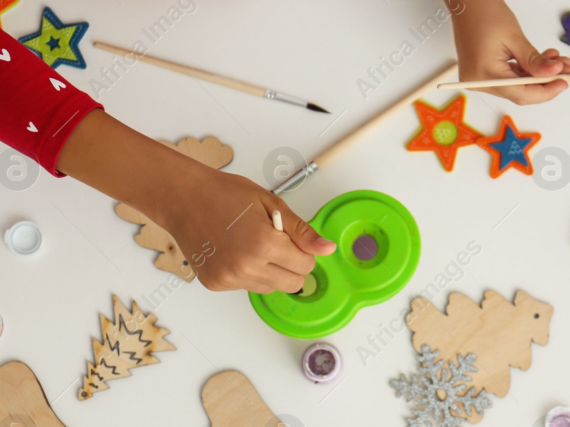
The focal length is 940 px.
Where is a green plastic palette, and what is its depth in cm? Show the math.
Location: (349, 266)
Endpoints: (282, 333), (404, 208)
Size in the image = sqrt((404 - 282)^2 + (333 - 208)^2) = 175 px
True size: about 13.0 cm
Depth = focal length * true size / size in the image = 940 * 13.0 / 175 = 69.8 cm
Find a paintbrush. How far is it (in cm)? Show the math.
Location: (212, 77)
Endpoints: (94, 43), (327, 111)
Size in the image = sqrt((327 - 94)^2 + (111 - 43)^2) = 243 px
True size: about 18.8 cm
Depth = focal length * true size / size in the image = 940 * 18.8 / 243 = 72.7 cm
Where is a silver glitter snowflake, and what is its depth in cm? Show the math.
Location: (442, 395)
Endpoints: (402, 373), (470, 416)
Size in the image = sqrt((470 - 402)^2 + (416 - 373)^2) = 80 px
True size: about 6.1 cm
Depth = focal length * true size / size in the image = 940 * 6.1 / 80 = 71.7 cm
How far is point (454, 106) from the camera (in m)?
0.729
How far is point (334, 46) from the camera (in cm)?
73.4
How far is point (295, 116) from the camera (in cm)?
72.9
